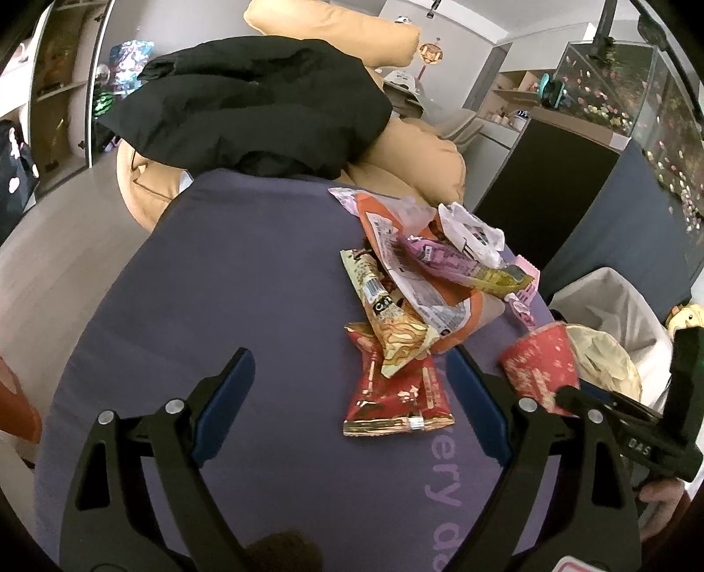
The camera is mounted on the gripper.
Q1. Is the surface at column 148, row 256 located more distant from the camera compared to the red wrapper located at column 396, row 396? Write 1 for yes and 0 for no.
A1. 1

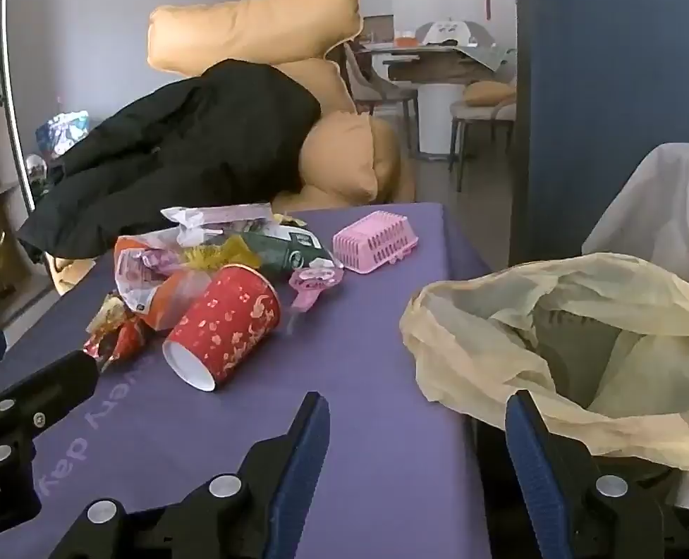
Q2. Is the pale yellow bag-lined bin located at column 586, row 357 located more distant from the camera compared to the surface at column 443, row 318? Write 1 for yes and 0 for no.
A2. 1

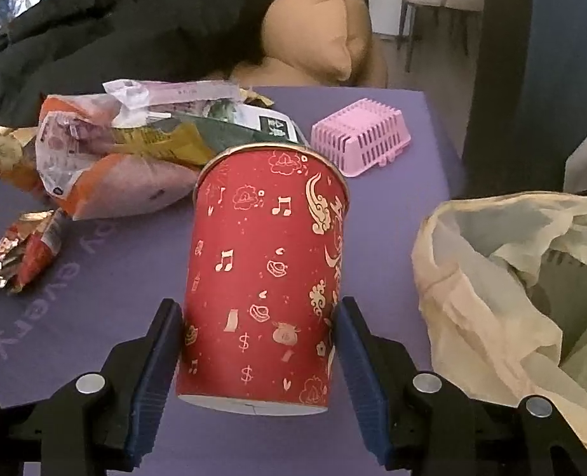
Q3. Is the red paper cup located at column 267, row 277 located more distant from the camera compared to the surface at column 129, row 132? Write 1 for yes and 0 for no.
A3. 0

